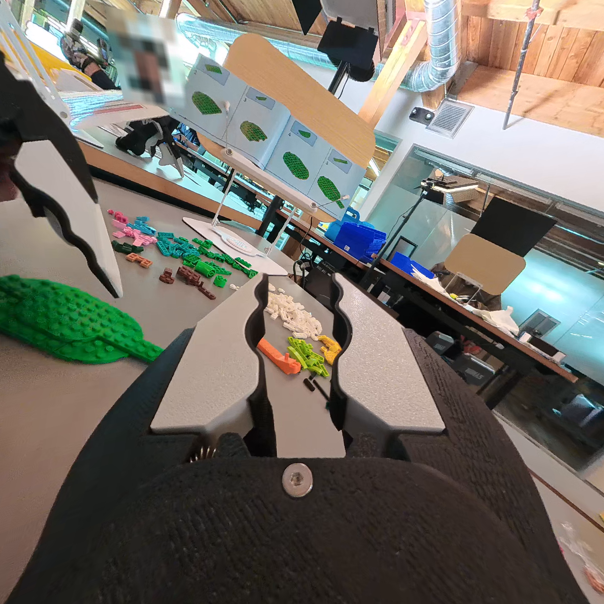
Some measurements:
[request] Tell me whether the spot at (589,520) is closer to the camera than the spot at (40,108). Reply YES or NO.
[reply] NO
[request] Report the depth value at the spot at (505,356). (Unit: inches)
[reply] 56.7 inches, roughly.
[request] Okay, how far behind the spot at (394,357) does the spot at (562,32) sit? (Unit: inches)
[reply] 92.2 inches more distance.
